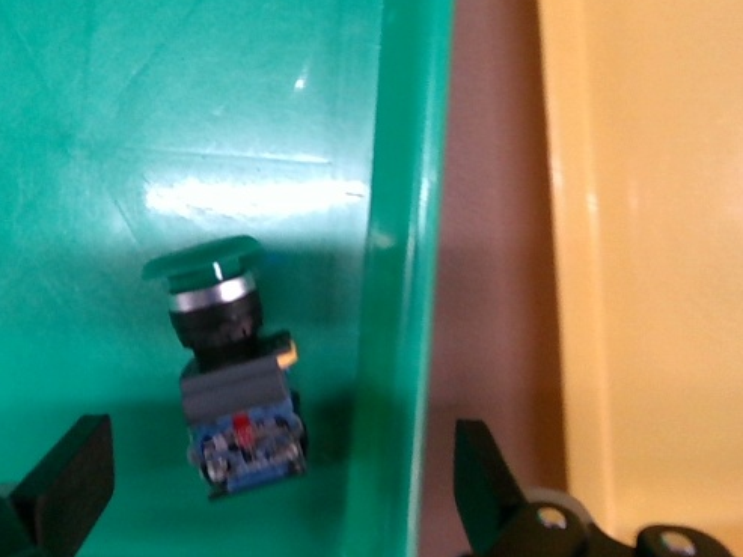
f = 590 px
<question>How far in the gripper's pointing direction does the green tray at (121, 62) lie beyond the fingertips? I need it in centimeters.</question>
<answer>Ignoring sideways offset, the green tray at (121, 62) is ahead of the fingertips along the tool axis by 6.2 centimeters.</answer>
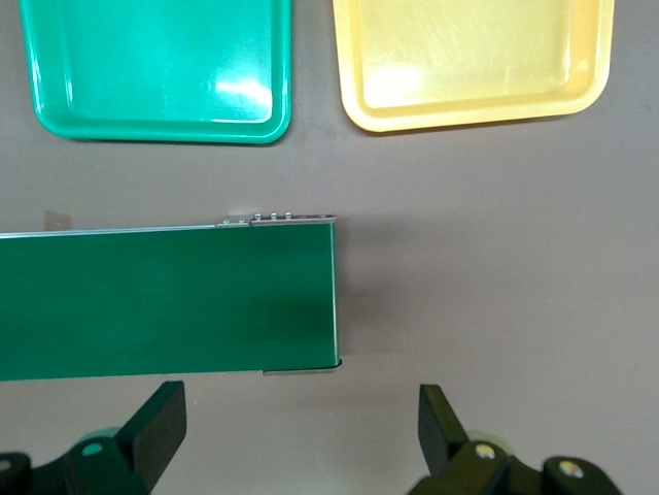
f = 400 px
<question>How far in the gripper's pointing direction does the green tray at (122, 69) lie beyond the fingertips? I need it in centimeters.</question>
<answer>Ignoring sideways offset, the green tray at (122, 69) is ahead of the fingertips along the tool axis by 26.9 centimeters.</answer>
